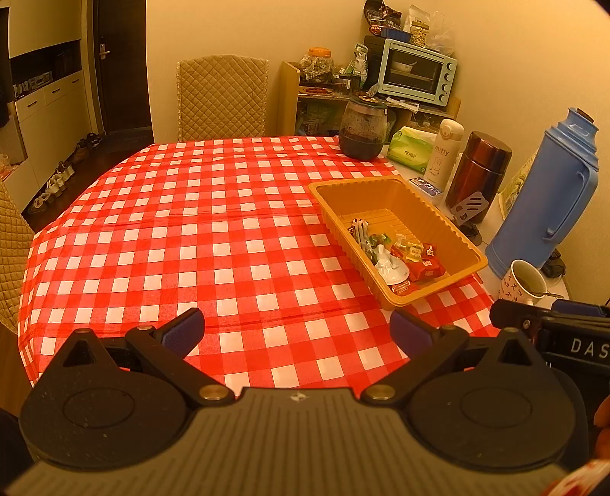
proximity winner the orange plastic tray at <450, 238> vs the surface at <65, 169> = orange plastic tray at <450, 238>
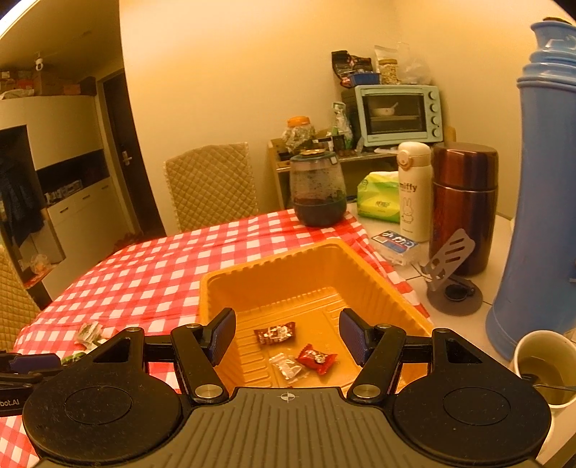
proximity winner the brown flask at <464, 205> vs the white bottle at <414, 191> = brown flask
